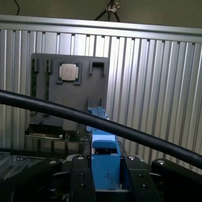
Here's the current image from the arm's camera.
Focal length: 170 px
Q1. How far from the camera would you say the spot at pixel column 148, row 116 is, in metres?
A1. 0.466 m

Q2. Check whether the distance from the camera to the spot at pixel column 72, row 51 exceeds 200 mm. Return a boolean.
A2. true

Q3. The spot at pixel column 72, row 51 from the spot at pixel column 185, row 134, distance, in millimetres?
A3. 384 mm

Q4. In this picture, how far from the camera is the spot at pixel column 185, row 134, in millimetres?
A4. 473 mm

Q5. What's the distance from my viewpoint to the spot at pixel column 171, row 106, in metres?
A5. 0.468 m

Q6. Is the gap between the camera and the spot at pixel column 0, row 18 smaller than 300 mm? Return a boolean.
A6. false

